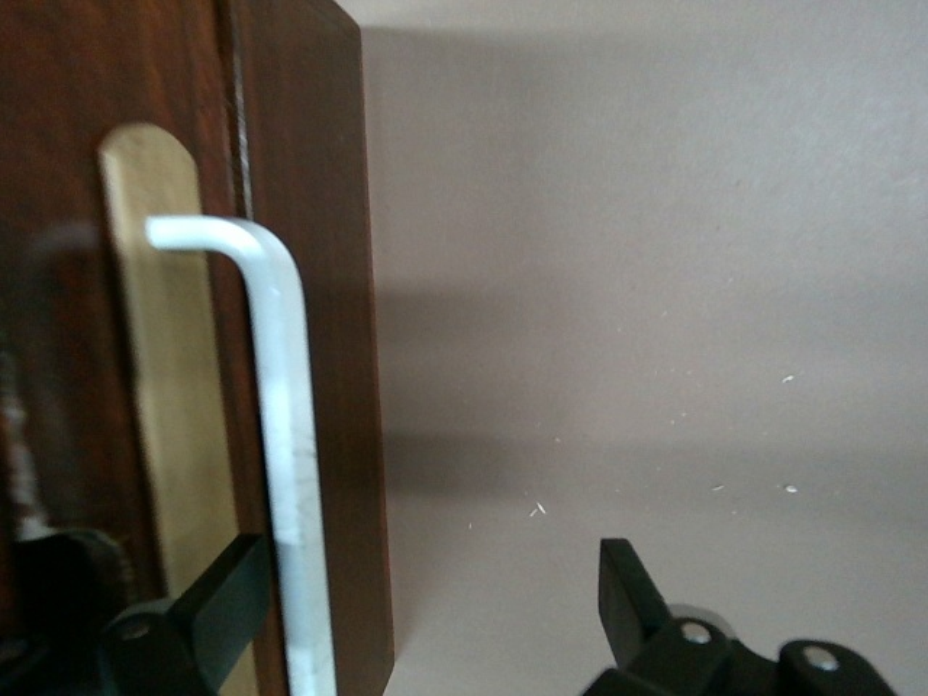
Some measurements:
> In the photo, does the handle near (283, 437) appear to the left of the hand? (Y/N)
Y
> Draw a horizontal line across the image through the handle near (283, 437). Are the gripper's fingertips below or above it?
In the image, the gripper's fingertips are below the handle near (283, 437).
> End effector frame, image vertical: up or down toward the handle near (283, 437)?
From the wrist cam's viewpoint, getting the tool on the handle near (283, 437) means going up.
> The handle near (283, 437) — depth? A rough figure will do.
By my estimate, the handle near (283, 437) is 14 centimeters from the camera.
